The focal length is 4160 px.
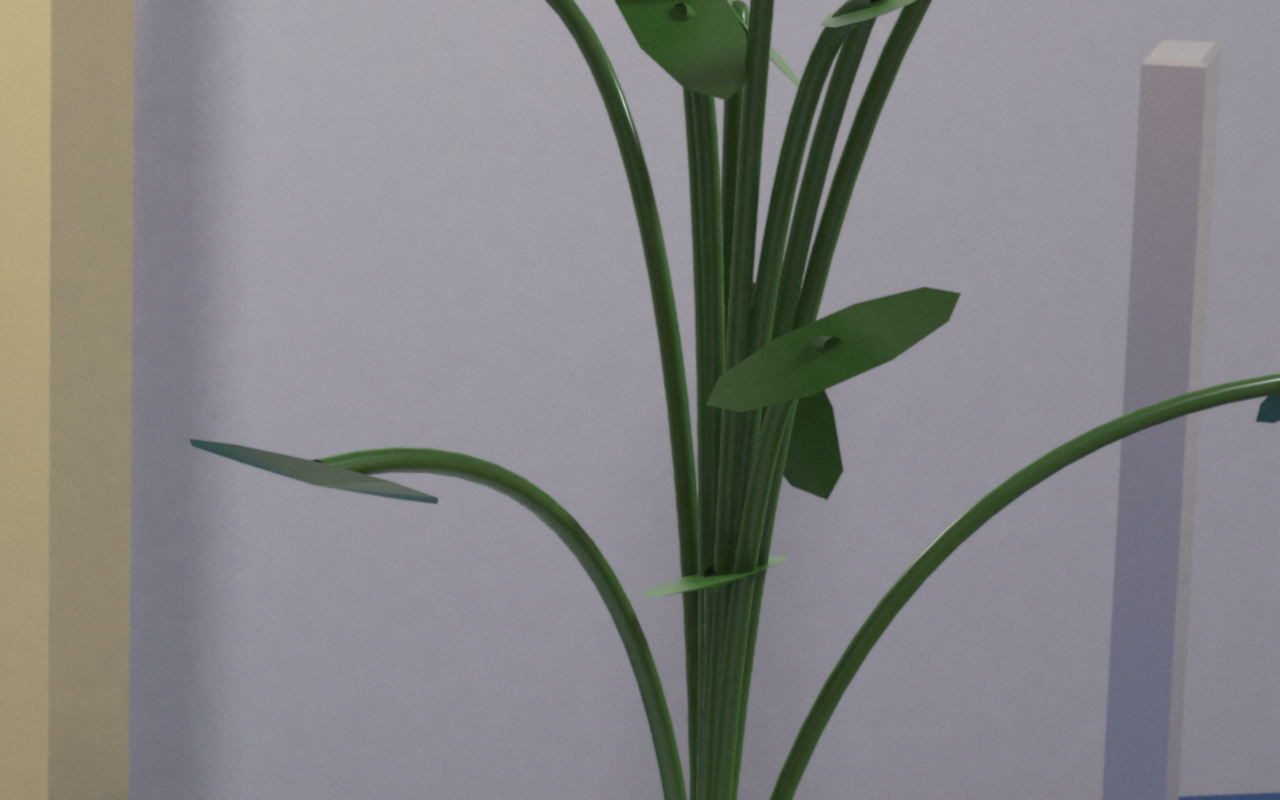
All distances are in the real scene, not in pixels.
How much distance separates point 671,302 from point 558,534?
66 mm

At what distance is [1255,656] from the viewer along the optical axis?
4.028 meters

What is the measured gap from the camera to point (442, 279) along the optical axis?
148.12 inches

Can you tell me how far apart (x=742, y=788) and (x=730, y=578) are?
3.233 m

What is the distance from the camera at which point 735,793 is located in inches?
28.91

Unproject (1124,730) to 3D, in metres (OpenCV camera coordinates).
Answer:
(0.334, 0.228, 2.865)

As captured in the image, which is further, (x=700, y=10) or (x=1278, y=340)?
(x=1278, y=340)

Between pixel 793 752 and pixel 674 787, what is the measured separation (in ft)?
0.101

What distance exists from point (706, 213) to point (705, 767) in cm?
9.9

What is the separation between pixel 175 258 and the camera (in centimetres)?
370.0

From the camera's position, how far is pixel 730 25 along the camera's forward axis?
70.0 cm

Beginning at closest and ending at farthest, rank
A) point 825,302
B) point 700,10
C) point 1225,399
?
point 700,10 → point 1225,399 → point 825,302

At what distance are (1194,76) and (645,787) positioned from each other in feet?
4.328

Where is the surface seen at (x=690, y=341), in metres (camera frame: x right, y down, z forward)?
(0.047, -0.054, 3.830)

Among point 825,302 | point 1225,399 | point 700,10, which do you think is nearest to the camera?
point 700,10

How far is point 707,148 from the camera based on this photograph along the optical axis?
0.708m

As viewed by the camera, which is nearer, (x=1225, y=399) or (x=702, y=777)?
(x=702, y=777)

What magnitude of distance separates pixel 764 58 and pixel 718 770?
12.8 centimetres

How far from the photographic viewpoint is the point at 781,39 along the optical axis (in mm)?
3796

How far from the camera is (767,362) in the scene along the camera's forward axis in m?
0.687

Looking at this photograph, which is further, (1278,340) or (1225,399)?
(1278,340)

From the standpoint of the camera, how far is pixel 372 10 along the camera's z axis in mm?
3700

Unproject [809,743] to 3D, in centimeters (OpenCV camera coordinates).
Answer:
(3.0, 6.1, 74.3)
